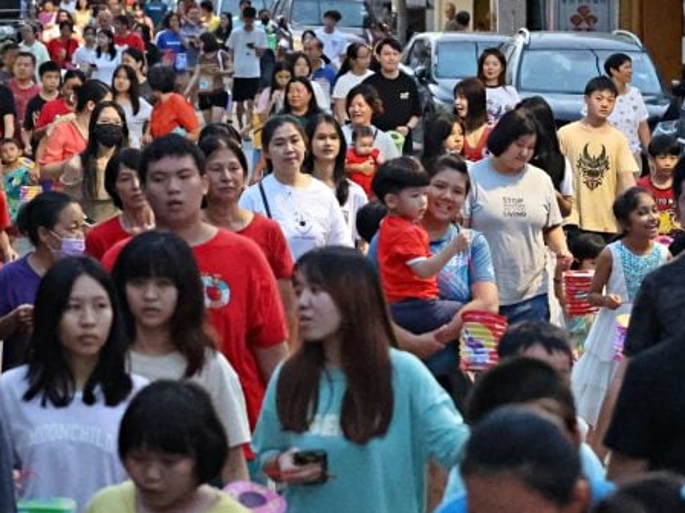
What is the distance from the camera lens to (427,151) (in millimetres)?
14044

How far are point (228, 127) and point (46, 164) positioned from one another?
13.2ft

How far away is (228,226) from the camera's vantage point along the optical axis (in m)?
9.08

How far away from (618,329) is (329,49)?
2453 centimetres

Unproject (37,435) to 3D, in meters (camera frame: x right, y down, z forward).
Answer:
(-0.79, 0.47, 6.43)

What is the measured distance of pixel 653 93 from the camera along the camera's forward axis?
24946 mm

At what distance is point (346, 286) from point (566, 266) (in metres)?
5.44

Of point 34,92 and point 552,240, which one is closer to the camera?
point 552,240

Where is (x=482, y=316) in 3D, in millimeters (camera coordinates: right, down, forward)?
(502, 217, 8796)

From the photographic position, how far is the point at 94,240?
29.8ft

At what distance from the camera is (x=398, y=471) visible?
6.29 m

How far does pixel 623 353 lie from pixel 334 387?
1.80m

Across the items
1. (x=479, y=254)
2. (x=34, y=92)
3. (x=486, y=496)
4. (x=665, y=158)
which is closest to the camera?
(x=486, y=496)

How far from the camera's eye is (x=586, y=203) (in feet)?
44.2

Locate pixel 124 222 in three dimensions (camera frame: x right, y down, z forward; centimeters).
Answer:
(-83, -13, 944)

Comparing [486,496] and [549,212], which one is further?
[549,212]

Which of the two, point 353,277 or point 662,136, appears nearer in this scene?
point 353,277

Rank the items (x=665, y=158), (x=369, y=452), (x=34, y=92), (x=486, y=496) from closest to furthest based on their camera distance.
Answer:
(x=486, y=496) < (x=369, y=452) < (x=665, y=158) < (x=34, y=92)

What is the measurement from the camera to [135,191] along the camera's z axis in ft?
31.1

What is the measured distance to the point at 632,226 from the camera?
9.51m

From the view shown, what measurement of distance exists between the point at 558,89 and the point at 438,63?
3615mm

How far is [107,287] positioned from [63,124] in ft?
28.5

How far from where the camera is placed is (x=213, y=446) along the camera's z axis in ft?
18.1
